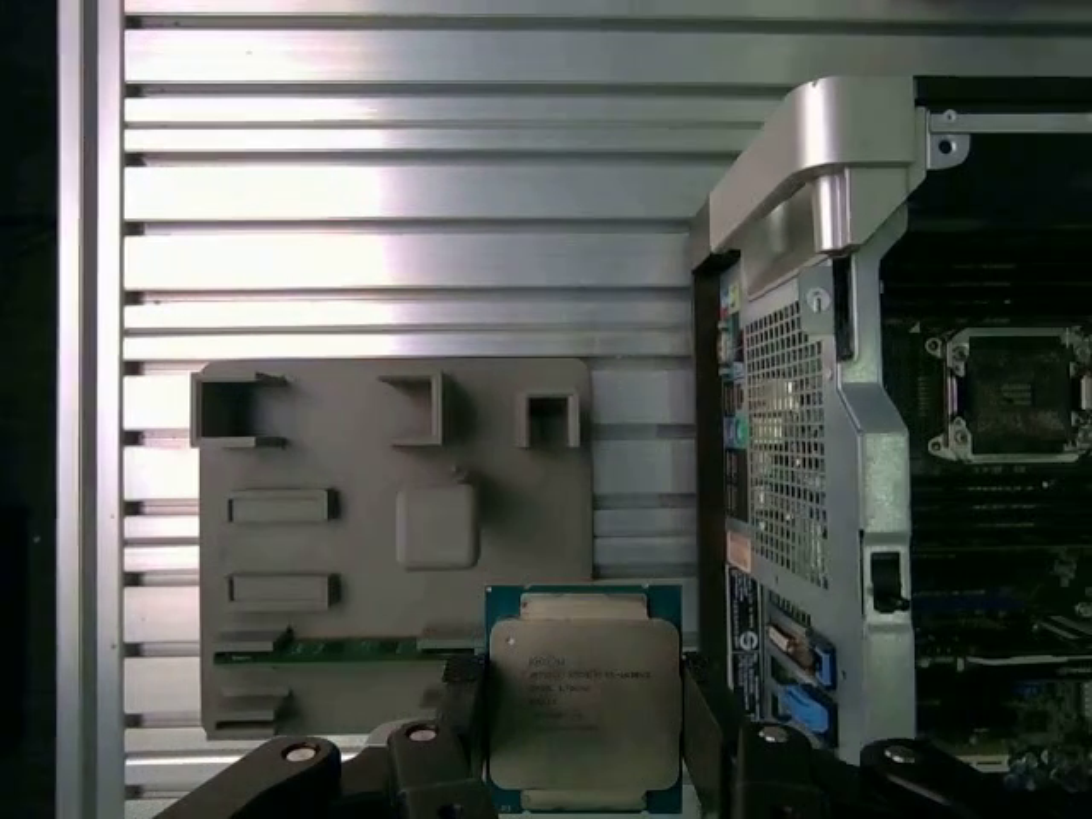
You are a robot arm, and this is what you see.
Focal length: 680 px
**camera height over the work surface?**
38.4 centimeters.

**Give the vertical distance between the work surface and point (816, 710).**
13.5 centimeters.

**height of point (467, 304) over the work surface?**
0.0 centimeters.

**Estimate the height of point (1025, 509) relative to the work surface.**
1.6 centimeters.

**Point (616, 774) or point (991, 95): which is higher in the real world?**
Point (616, 774).

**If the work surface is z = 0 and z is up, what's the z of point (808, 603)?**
12.1 centimeters.

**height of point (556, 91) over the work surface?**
0.0 centimeters.

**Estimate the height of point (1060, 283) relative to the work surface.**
1.9 centimeters.

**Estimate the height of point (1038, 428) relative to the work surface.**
1.8 centimeters.

